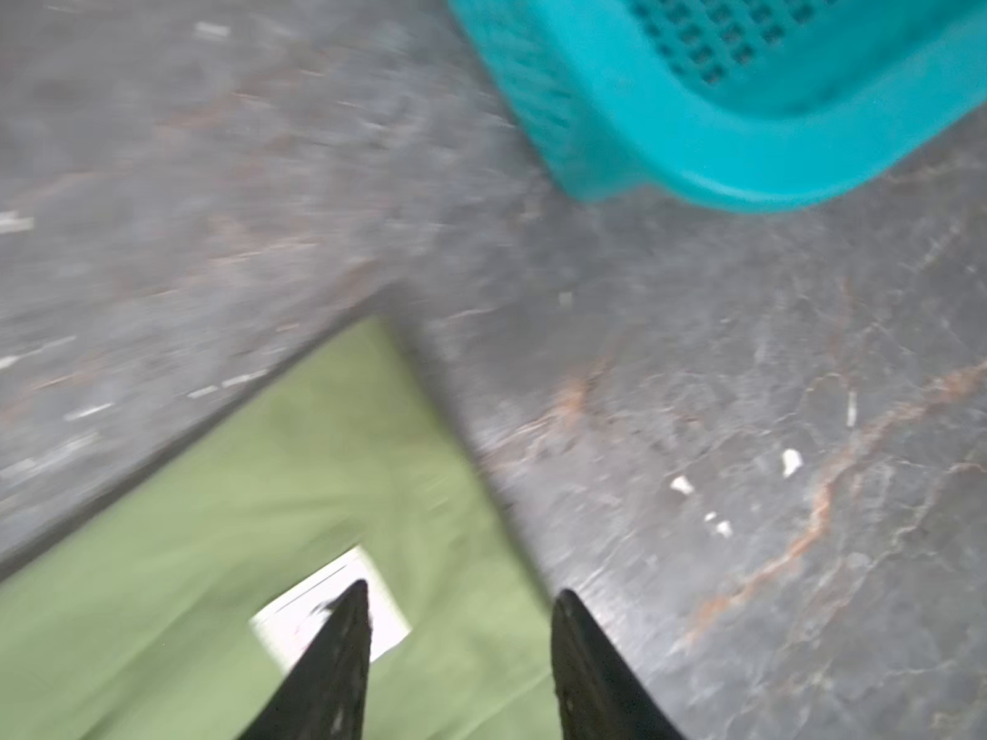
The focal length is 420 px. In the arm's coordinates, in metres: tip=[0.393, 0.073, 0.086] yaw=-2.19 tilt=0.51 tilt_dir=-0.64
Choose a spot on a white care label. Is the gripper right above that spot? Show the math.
White care label: pixel (287, 623)
Going straight down, the gripper lands at: (456, 511)
Gap right in the picture ≈ -0.067 m
Gap up in the picture ≈ -0.040 m
Picture right, in the arm's axes = (cos(yaw), sin(yaw)) = (cos(-2.19), sin(-2.19)) = (-0.580, -0.814)
Picture up, in the arm's axes = (-sin(yaw), cos(yaw)) = (0.814, -0.580)
Move = gap right · picture right + gap up · picture up = -0.067 · (-0.580, -0.814) + (-0.040) · (0.814, -0.580) = (0.006, 0.078) m
Target = tip + move = (0.393, 0.073) + (0.006, 0.078) = (0.399, 0.151) m
Distance to move = √(0.006² + 0.078²) = 0.078 m
Lined up (within 0.02 m)? 0.078 ≥ 0.02, so no
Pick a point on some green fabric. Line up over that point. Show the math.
Green fabric: pixel (111, 645)
Going straight down, the gripper lands at: (456, 511)
Gap right in the picture ≈ -0.136 m
Gap up in the picture ≈ -0.048 m
Picture right, in the arm's axes = (cos(yaw), sin(yaw)) = (cos(-2.19), sin(-2.19)) = (-0.580, -0.814)
Picture up, in the arm's axes = (-sin(yaw), cos(yaw)) = (0.814, -0.580)
Move = gap right · picture right + gap up · picture up = -0.136 · (-0.580, -0.814) + (-0.048) · (0.814, -0.580) = (0.040, 0.139) m
Target = tip + move = (0.393, 0.073) + (0.040, 0.139) = (0.433, 0.212) m
Distance to move = √(0.040² + 0.139²) = 0.145 m
Lined up already (within 0.02 m)? 0.145 ≥ 0.02, so no
